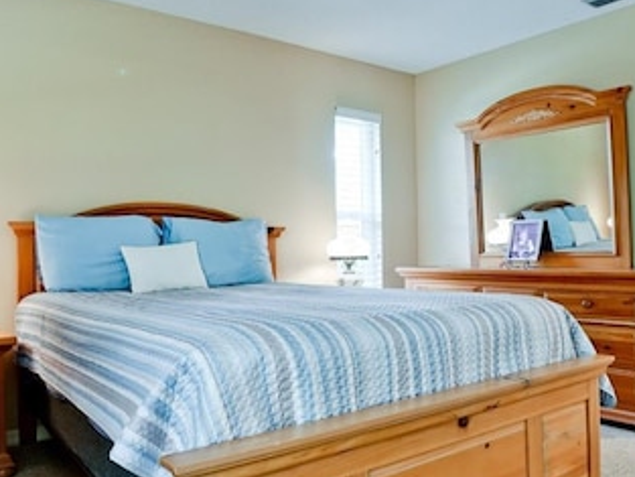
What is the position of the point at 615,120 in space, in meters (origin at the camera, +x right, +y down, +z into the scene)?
(1.80, -0.71, 3.65)

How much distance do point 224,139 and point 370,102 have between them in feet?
4.51

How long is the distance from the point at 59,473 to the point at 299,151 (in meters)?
2.55

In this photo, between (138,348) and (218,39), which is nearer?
(138,348)

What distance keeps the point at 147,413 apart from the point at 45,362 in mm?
1312

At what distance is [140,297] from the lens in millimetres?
2686

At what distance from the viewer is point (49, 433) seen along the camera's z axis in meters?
2.89

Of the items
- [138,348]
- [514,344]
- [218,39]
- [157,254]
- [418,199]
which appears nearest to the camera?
[138,348]

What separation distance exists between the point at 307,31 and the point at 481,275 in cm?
195

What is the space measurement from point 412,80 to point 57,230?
125 inches

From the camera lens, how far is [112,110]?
341 centimetres

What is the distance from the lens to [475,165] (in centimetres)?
449

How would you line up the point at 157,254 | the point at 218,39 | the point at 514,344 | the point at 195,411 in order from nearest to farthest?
the point at 195,411 < the point at 514,344 < the point at 157,254 < the point at 218,39

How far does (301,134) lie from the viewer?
14.0 ft

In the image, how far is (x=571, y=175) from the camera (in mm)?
3868

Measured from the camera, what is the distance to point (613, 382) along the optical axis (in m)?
3.25

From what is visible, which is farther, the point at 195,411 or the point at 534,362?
the point at 534,362

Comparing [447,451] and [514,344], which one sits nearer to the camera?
[447,451]

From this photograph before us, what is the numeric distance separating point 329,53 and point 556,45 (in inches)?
61.2

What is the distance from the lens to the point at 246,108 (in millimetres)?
3980

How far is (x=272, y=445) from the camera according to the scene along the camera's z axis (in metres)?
1.29

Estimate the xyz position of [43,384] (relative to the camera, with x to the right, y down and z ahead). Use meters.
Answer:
(-1.27, 0.68, 2.72)

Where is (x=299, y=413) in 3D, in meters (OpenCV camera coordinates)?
(-0.04, 0.42, 1.42)
